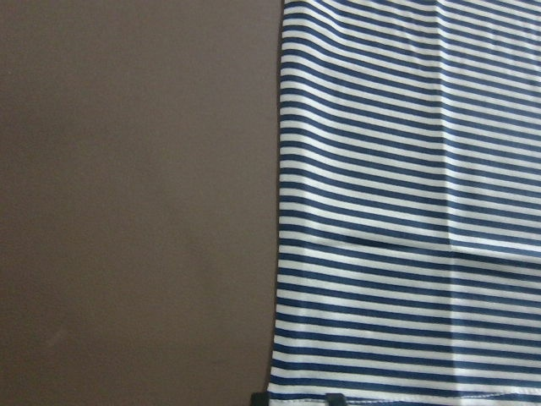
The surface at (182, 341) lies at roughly 15.9 centimetres from the camera.
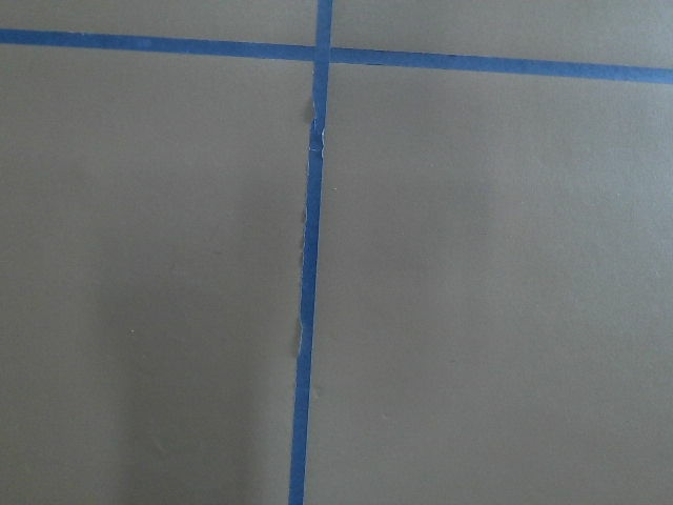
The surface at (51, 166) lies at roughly 32.8 centimetres from the camera.
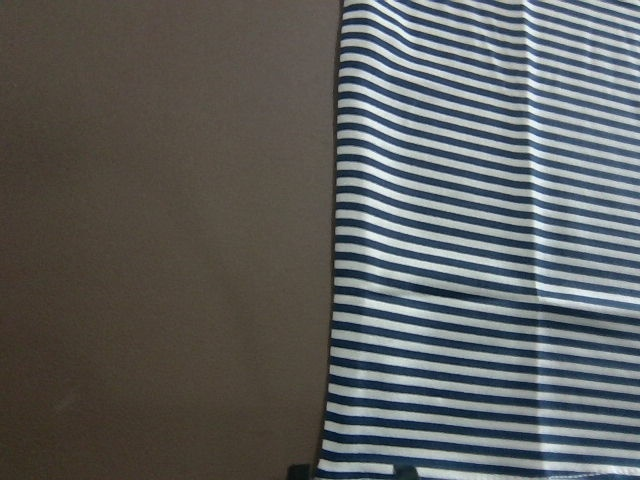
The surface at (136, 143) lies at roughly 16.5 centimetres from the camera.
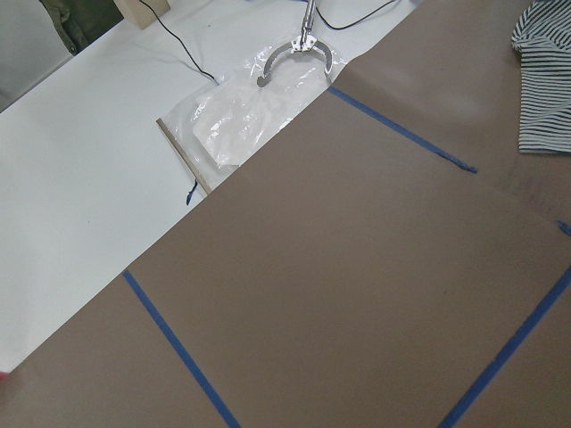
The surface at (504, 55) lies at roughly 59.1 centimetres from the camera.
